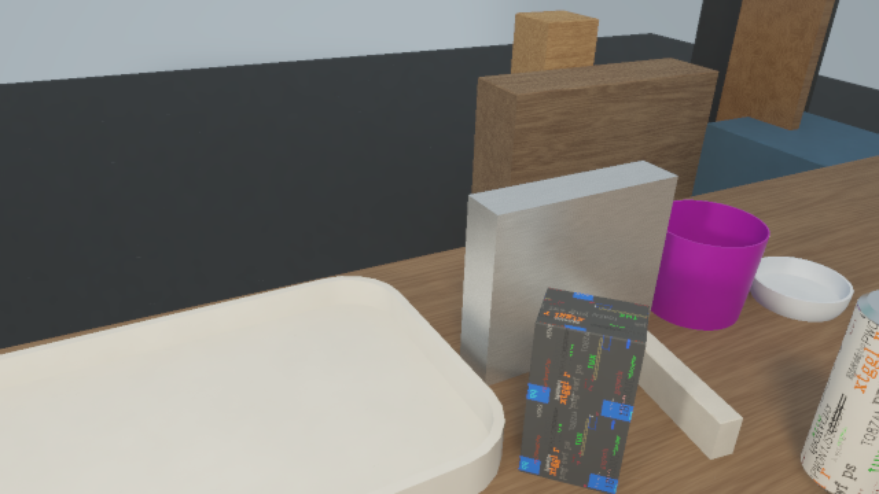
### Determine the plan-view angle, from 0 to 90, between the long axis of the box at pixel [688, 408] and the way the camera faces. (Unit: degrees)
21

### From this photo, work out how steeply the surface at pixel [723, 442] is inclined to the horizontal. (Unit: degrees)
90

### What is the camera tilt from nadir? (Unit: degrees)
62

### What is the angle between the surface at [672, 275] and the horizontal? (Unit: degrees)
86

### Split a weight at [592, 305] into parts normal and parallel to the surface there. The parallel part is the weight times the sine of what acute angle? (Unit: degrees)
0

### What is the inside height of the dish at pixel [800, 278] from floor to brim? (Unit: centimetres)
1.8

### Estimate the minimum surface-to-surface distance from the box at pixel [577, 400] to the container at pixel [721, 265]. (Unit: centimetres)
17.6

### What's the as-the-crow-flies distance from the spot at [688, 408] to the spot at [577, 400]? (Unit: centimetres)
11.8

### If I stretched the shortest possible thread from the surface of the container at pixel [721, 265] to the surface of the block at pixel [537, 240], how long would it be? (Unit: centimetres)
2.1

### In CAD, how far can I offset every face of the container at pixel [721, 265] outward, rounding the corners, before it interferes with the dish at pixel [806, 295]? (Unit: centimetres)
1.8

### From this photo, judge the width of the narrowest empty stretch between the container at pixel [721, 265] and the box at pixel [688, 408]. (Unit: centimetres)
6.5

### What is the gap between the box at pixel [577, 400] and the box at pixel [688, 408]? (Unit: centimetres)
5.4

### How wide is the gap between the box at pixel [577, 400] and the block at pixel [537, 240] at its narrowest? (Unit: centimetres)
5.5

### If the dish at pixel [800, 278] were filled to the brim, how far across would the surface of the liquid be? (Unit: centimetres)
8.5

